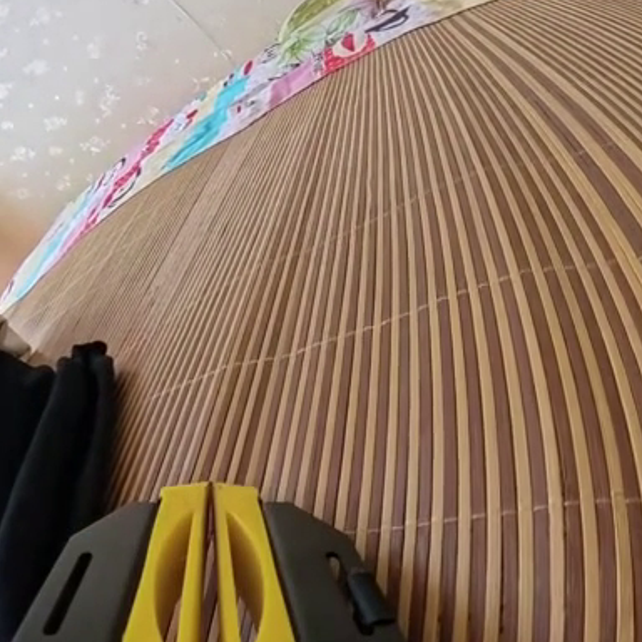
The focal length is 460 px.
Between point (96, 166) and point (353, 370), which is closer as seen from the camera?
point (353, 370)

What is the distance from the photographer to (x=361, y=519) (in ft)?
0.593

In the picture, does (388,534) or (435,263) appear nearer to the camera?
(388,534)

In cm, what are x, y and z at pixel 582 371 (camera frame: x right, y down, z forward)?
(10.4, 1.2, 17.8)

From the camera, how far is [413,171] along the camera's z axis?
37.3cm

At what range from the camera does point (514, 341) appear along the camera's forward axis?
0.677ft

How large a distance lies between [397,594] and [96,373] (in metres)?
0.300

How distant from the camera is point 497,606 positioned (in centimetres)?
12.9

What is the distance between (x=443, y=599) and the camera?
139 mm

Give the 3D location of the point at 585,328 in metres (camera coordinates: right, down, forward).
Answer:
(0.112, -0.005, 0.192)

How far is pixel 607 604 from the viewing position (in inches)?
4.47

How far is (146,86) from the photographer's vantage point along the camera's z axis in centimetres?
154.4

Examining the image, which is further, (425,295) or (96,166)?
(96,166)

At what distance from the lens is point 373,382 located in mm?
237

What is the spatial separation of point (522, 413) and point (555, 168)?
0.183 metres

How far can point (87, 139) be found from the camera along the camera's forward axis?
5.269 feet

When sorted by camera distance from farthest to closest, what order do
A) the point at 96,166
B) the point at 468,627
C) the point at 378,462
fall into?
the point at 96,166, the point at 378,462, the point at 468,627

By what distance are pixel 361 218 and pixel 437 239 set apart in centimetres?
8.8

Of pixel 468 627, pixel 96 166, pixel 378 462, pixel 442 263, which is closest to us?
pixel 468 627

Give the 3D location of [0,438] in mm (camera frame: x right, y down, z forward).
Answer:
(-245, 75, 298)

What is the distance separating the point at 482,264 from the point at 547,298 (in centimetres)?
4.6

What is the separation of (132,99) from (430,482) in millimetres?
1757

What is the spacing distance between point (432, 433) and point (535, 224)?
137mm
